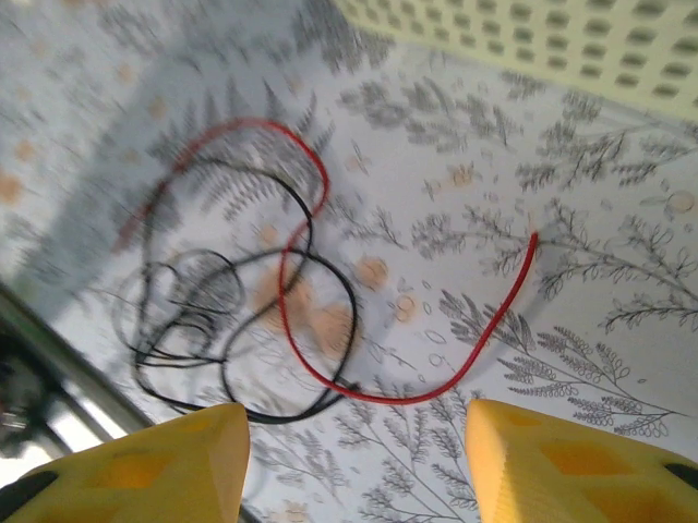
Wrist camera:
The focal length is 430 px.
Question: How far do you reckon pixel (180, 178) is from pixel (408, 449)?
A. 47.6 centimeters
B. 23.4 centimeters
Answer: B

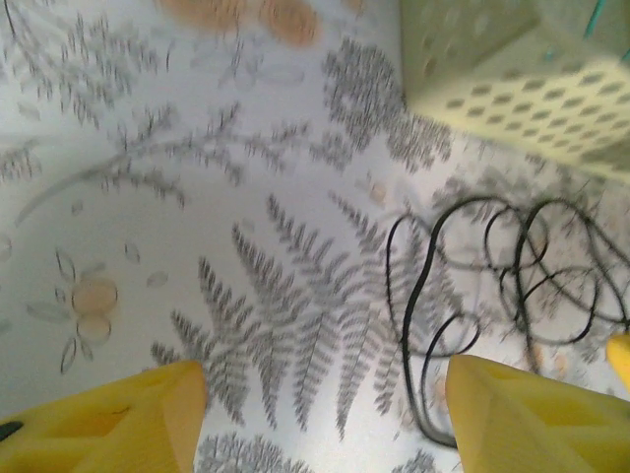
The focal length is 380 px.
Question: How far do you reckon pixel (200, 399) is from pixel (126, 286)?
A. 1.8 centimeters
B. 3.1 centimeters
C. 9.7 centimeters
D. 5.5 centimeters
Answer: D

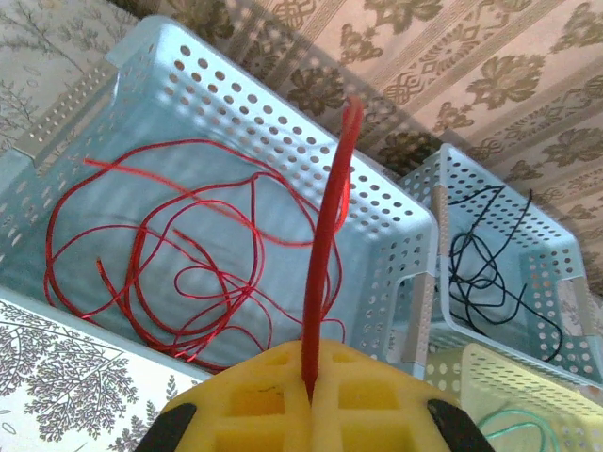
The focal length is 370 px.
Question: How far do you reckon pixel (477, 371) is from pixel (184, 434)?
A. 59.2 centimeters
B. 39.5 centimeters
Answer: B

